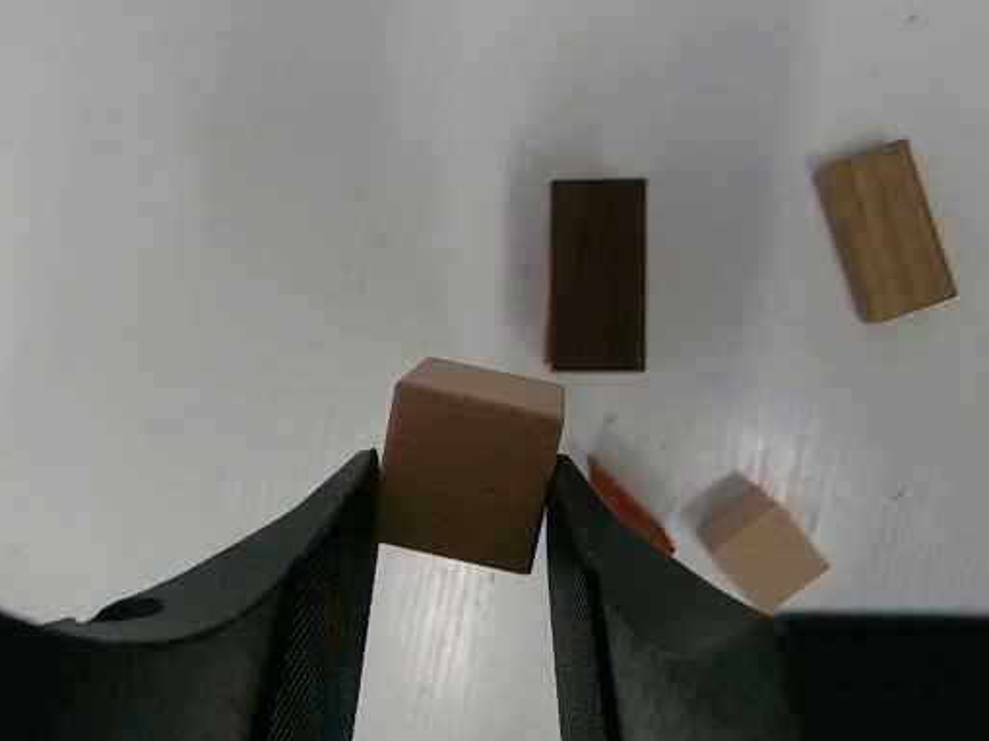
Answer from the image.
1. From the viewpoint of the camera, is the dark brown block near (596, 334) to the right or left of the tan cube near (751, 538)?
Left.
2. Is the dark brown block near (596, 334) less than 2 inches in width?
Yes.
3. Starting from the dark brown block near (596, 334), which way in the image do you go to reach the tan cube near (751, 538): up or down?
Down.
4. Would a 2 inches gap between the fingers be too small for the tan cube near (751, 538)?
No.
